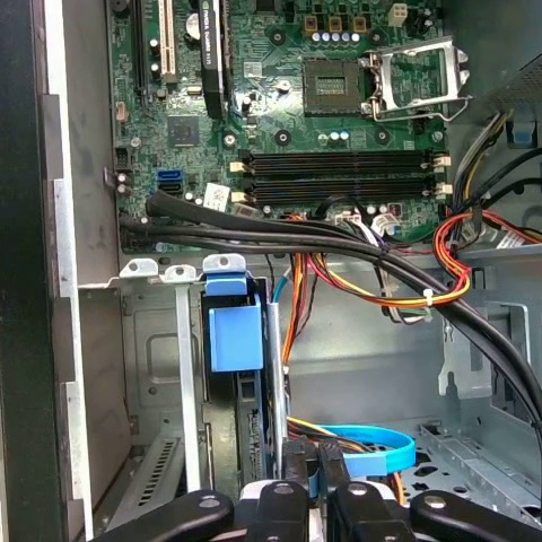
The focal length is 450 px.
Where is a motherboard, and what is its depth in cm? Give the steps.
Position in the image: (242, 98)
Opposite edges: (113, 121), (443, 121)
Size in the image = 443 - 113 = 330 px
Physical size ≈ 24.4 cm
Depth = focal length · physical size / size in the image = 450 · 24.4 / 330 = 33.3 cm
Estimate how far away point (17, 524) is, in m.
0.158
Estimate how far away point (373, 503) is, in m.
0.104
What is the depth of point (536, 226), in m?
0.360
